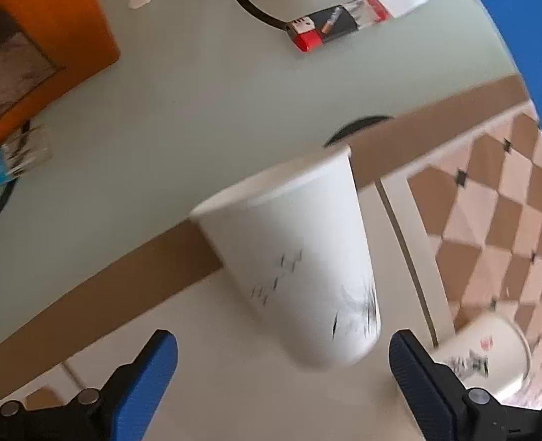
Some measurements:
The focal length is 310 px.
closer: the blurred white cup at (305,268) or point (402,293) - The blurred white cup at (305,268)
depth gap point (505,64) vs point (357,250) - 10.5cm
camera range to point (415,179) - 20.6cm
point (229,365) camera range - 17.7cm
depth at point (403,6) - 20.0cm
